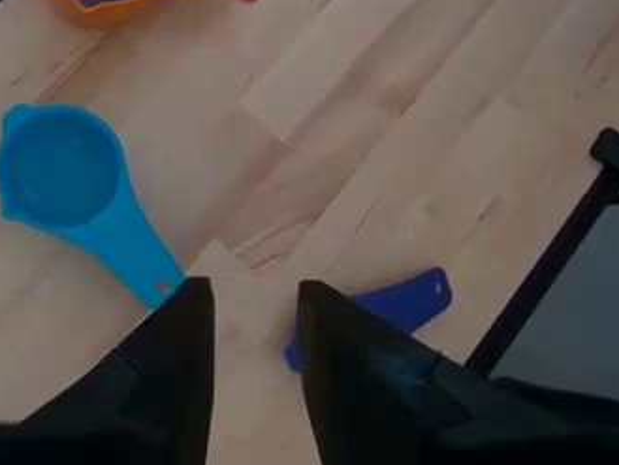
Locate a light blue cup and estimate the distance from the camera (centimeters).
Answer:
[61, 170], 34.2 centimeters

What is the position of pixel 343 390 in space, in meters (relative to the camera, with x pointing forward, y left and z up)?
(0.085, -0.004, -0.021)

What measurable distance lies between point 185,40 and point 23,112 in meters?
0.123

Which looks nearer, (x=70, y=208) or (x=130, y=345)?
(x=130, y=345)

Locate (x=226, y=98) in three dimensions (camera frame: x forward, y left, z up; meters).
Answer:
(0.403, 0.056, 0.090)

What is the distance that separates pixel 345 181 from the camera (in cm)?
43.2

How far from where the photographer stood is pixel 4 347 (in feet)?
1.148

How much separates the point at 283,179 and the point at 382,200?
2.94 inches

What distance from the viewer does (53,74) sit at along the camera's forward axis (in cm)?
36.2

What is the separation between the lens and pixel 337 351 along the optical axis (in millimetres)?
87

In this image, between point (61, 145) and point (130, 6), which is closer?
point (61, 145)

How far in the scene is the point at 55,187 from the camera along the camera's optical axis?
0.339 meters

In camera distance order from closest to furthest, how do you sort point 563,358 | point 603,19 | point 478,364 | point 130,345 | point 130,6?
point 130,345 < point 130,6 < point 478,364 < point 603,19 < point 563,358

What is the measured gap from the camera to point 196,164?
1.295 ft

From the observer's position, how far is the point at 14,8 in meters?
0.354

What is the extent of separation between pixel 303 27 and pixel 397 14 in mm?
74

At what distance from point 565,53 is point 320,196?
0.233 meters

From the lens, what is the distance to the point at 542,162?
49.1 cm
